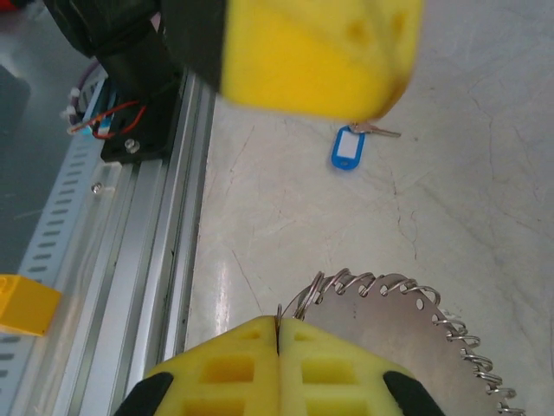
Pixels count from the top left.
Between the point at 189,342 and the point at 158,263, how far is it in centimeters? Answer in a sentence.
I get 6.6 centimetres.

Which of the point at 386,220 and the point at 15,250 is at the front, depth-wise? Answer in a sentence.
The nearer one is the point at 386,220.

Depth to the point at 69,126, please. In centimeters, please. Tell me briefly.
Depth: 37.0 centimetres.

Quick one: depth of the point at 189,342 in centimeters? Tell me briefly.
About 22.1 centimetres.

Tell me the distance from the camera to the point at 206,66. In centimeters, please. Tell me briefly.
Maybe 8.1 centimetres.

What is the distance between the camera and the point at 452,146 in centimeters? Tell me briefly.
25.8 centimetres or so.

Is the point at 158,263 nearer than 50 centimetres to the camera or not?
Yes

